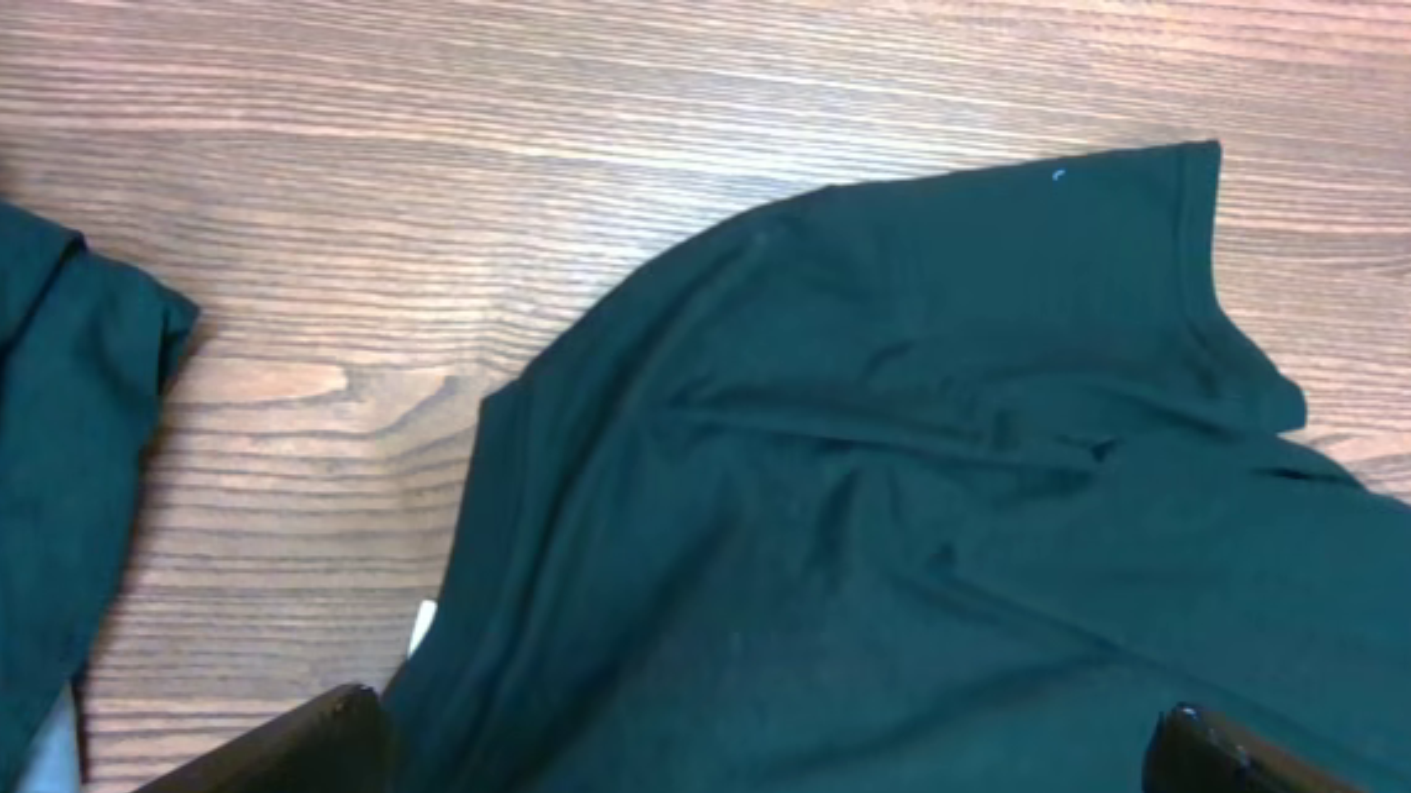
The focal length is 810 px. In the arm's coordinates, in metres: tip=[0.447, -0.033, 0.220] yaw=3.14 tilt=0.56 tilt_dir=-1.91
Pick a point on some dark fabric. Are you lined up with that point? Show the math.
Dark fabric: pixel (87, 324)
Going straight down, the gripper lands at: (655, 572)
Offset right in the picture ≈ -0.171 m
Offset up in the picture ≈ 0.078 m
Picture right, in the arm's axes = (cos(yaw), sin(yaw)) = (cos(3.14), sin(3.14)) = (-1.000, 0.002)
Picture up, in the arm's axes = (-sin(yaw), cos(yaw)) = (-0.002, -1.000)
Move = offset right * picture right + offset up * picture up = -0.171 * (-1.000, 0.002) + 0.078 * (-0.002, -1.000) = (0.171, -0.078) m
New position = tip + move = (0.447, -0.033) + (0.171, -0.078) = (0.618, -0.111) m
Distance to move = sqrt(0.171^2 + (-0.078)^2) = 0.188 m
Lined up (within 0.02 m)? 0.188 >= 0.02, so no
